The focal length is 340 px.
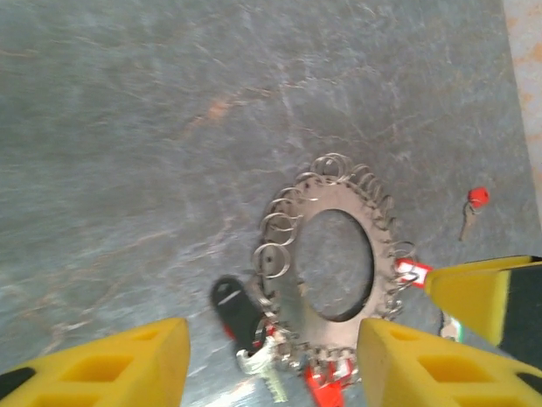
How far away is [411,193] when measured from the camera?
345 mm

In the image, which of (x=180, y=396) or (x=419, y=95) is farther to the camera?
(x=419, y=95)

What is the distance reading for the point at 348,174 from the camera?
29.4cm

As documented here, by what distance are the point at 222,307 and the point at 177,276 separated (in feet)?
0.12

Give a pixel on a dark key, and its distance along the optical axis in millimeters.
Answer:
(233,307), 213 millimeters

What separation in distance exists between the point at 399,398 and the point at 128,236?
0.16m

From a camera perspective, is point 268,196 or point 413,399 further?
point 268,196

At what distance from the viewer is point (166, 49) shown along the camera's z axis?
211mm

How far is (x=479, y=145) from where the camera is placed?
0.45 metres

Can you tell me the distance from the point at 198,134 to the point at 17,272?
120 millimetres

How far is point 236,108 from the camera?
9.28 inches

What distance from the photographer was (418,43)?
39.2 centimetres

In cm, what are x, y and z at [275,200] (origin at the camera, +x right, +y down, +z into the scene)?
(0.3, -0.2, 24.4)

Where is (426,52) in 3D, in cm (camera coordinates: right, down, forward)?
(18.1, -17.6, 40.1)

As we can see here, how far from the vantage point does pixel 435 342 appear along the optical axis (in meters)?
0.07

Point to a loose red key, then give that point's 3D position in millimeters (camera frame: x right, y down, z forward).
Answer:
(473, 199), at (247, -5, 419)

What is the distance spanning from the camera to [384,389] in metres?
0.07

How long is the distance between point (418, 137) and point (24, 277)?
35.8 cm

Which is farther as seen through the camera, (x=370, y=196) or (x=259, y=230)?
(x=370, y=196)
